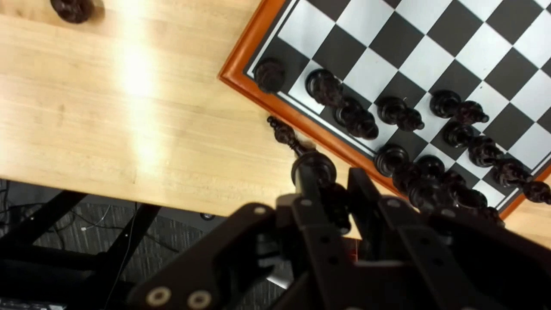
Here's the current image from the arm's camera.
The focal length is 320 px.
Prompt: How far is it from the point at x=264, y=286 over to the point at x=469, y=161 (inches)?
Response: 57.1 inches

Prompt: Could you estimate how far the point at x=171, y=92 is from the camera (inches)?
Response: 13.3 inches

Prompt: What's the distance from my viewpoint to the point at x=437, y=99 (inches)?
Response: 12.6 inches

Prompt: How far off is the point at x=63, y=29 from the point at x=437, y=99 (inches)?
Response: 15.0 inches

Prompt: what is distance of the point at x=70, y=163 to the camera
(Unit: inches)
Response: 14.4 inches

